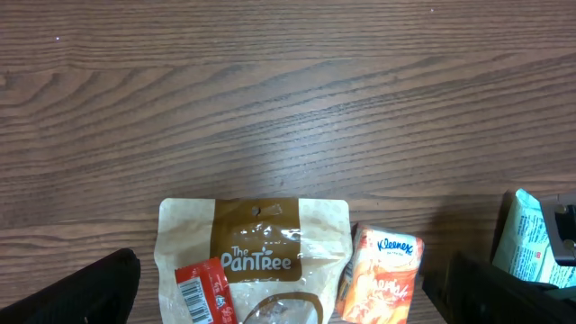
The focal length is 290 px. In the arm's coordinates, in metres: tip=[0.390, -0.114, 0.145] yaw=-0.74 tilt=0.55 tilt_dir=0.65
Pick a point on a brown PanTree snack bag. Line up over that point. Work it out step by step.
Brown PanTree snack bag: at (255, 250)
Going straight down, the gripper lands at: (269, 219)
Error right in the picture ≈ -0.010 m
Error up in the picture ≈ -0.024 m
Picture right, in the arm's axes = (cos(yaw), sin(yaw)) = (cos(-0.74), sin(-0.74)) = (0.738, -0.674)
Picture up, in the arm's axes = (-sin(yaw), cos(yaw)) = (0.674, 0.738)
Move = error right · picture right + error up · picture up = -0.010 · (0.738, -0.674) + (-0.024) · (0.674, 0.738) = (-0.024, -0.011) m
Goal = tip + move = (0.390, -0.114) + (-0.024, -0.011) = (0.366, -0.125) m
Distance to move = √((-0.024)² + (-0.011)²) = 0.026 m
Lined up before the move (within 0.02 m)? 0.026 ≥ 0.02, so no
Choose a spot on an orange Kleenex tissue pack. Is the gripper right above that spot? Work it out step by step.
Orange Kleenex tissue pack: at (381, 275)
Going straight down, the gripper lands at: (269, 219)
Error right in the picture ≈ 0.086 m
Error up in the picture ≈ -0.042 m
Picture right, in the arm's axes = (cos(yaw), sin(yaw)) = (cos(-0.74), sin(-0.74)) = (0.738, -0.674)
Picture up, in the arm's axes = (-sin(yaw), cos(yaw)) = (0.674, 0.738)
Move = error right · picture right + error up · picture up = 0.086 · (0.738, -0.674) + (-0.042) · (0.674, 0.738) = (0.035, -0.089) m
Goal = tip + move = (0.390, -0.114) + (0.035, -0.089) = (0.425, -0.203) m
Distance to move = √(0.035² + (-0.089)²) = 0.096 m
Lined up (within 0.02 m)? 0.096 ≥ 0.02, so no
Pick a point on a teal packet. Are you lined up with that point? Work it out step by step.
Teal packet: at (527, 242)
Going straight down, the gripper lands at: (269, 219)
Error right in the picture ≈ 0.218 m
Error up in the picture ≈ -0.019 m
Picture right, in the arm's axes = (cos(yaw), sin(yaw)) = (cos(-0.74), sin(-0.74)) = (0.738, -0.674)
Picture up, in the arm's axes = (-sin(yaw), cos(yaw)) = (0.674, 0.738)
Move = error right · picture right + error up · picture up = 0.218 · (0.738, -0.674) + (-0.019) · (0.674, 0.738) = (0.148, -0.161) m
Goal = tip + move = (0.390, -0.114) + (0.148, -0.161) = (0.538, -0.275) m
Distance to move = √(0.148² + (-0.161)²) = 0.219 m
Lined up (within 0.02 m)? 0.219 ≥ 0.02, so no
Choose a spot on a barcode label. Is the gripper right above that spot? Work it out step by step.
Barcode label: at (194, 301)
Going straight down, the gripper lands at: (269, 219)
Error right in the picture ≈ -0.051 m
Error up in the picture ≈ -0.055 m
Picture right, in the arm's axes = (cos(yaw), sin(yaw)) = (cos(-0.74), sin(-0.74)) = (0.738, -0.674)
Picture up, in the arm's axes = (-sin(yaw), cos(yaw)) = (0.674, 0.738)
Move = error right · picture right + error up · picture up = -0.051 · (0.738, -0.674) + (-0.055) · (0.674, 0.738) = (-0.075, -0.006) m
Goal = tip + move = (0.390, -0.114) + (-0.075, -0.006) = (0.315, -0.120) m
Distance to move = √((-0.075)² + (-0.006)²) = 0.075 m
Lined up (within 0.02 m)? 0.075 ≥ 0.02, so no
